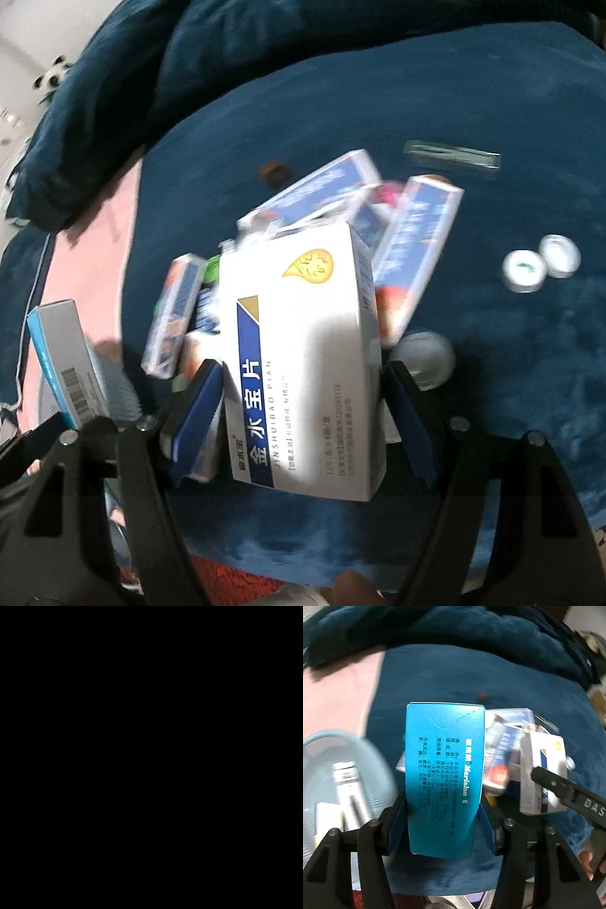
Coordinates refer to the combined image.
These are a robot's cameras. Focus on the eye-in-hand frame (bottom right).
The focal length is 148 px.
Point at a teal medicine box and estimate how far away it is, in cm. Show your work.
Location: (444, 770)
Endpoints: (405, 778), (481, 782)
Size in the image = sqrt((481 - 405)**2 + (782 - 778)**2) = 76 px
True size ~ 5.7 cm
Distance from the camera = focal length * true size / size in the image = 148 * 5.7 / 76 = 11.1 cm
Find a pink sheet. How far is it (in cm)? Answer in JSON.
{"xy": [324, 698], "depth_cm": 30.3}
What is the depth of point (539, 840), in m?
0.07
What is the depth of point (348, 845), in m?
0.06
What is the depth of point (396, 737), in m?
0.28
